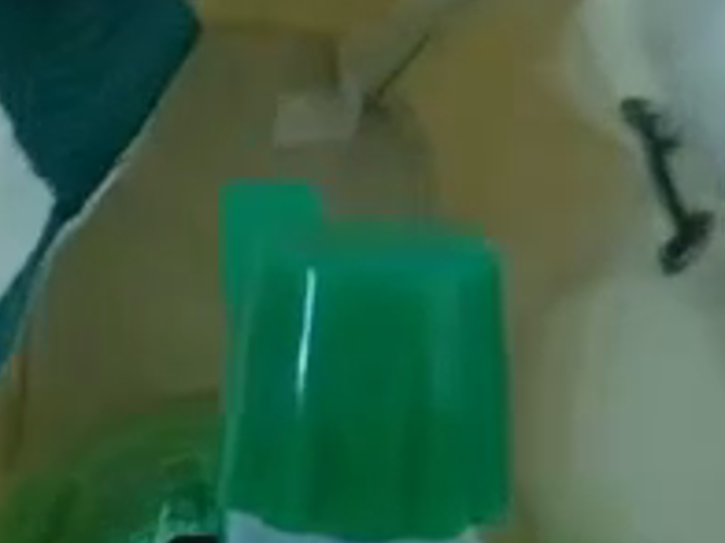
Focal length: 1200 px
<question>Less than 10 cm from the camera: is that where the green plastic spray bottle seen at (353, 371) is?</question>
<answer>yes</answer>
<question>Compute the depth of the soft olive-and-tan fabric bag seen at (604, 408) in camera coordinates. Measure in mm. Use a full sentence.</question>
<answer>From where the picture was taken, the soft olive-and-tan fabric bag seen at (604, 408) is about 138 mm away.</answer>
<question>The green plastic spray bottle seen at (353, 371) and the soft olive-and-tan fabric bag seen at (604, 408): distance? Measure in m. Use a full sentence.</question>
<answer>The real-world distance between the green plastic spray bottle seen at (353, 371) and the soft olive-and-tan fabric bag seen at (604, 408) is approximately 0.08 m.</answer>
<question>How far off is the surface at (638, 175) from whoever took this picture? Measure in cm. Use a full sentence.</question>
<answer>Measured from the camera, the surface at (638, 175) is 14 cm away.</answer>
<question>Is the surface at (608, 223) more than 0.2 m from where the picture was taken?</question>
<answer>no</answer>
